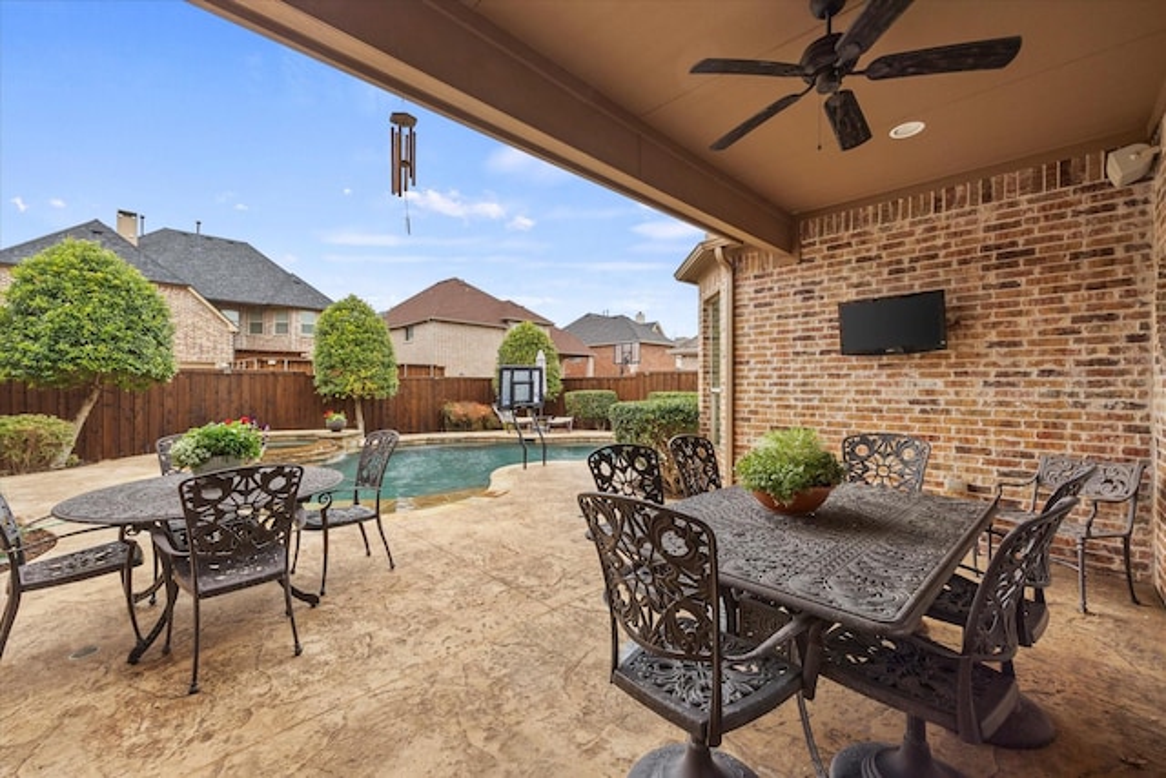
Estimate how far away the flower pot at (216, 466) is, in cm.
268.3
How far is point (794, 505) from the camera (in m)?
1.873
